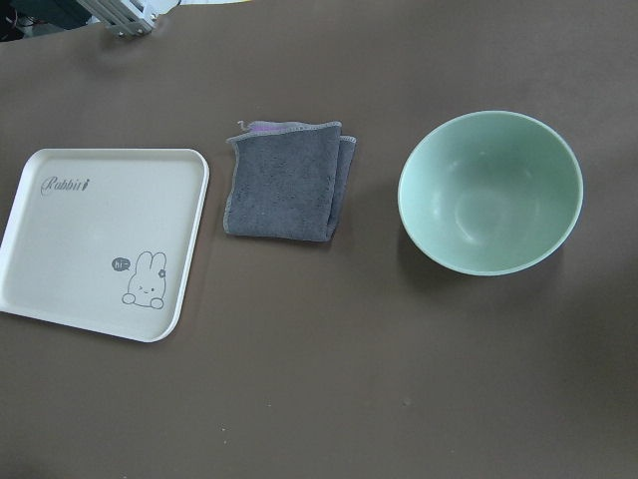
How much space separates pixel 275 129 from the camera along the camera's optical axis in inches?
19.59

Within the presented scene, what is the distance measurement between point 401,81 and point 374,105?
3.6 cm

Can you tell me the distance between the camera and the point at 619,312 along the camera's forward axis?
353 mm

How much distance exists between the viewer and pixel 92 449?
497 millimetres

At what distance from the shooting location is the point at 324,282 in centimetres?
44.7

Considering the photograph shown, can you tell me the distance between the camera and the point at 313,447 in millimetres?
412

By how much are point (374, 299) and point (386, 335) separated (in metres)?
0.034

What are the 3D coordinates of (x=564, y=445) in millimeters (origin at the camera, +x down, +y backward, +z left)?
(156, -344, -183)

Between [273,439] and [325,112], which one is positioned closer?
[273,439]

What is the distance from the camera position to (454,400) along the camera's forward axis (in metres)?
0.380

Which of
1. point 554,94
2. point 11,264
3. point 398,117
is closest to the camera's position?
point 554,94

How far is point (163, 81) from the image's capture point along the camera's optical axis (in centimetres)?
59.2

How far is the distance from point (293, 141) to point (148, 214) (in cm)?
20.1

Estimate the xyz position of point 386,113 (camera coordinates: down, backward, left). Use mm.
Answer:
(-126, -466, -67)

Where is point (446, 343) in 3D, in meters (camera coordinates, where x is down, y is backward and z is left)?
(0.090, -0.393, -0.107)

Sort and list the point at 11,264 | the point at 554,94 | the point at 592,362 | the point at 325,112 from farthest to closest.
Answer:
the point at 11,264 > the point at 325,112 > the point at 554,94 > the point at 592,362

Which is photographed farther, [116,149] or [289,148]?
[116,149]

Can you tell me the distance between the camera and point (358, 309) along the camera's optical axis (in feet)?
1.405

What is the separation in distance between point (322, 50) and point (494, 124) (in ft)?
0.754

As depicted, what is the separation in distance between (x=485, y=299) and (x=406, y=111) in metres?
0.199

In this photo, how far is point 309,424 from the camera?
1.375ft

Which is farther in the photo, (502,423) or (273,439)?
(273,439)

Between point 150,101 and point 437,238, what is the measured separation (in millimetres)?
415
